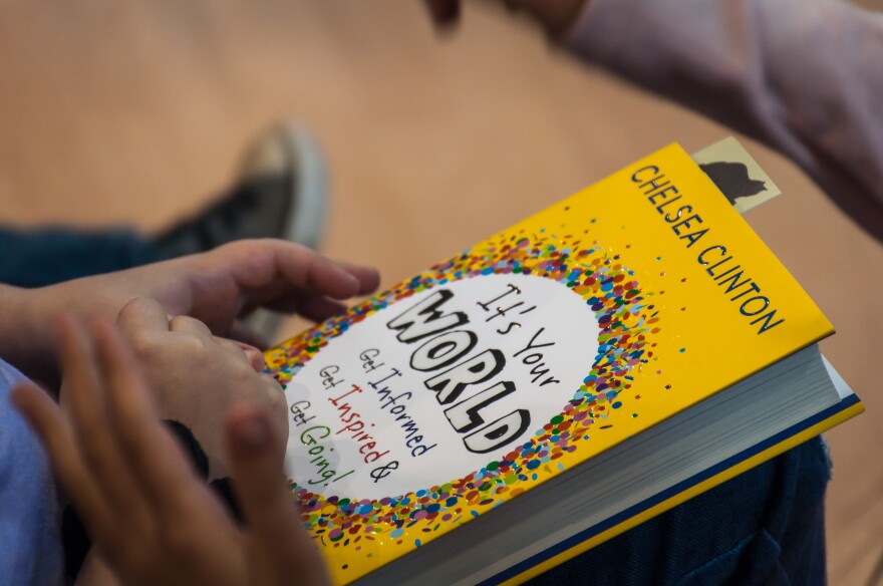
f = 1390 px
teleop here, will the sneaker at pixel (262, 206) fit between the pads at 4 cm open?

no

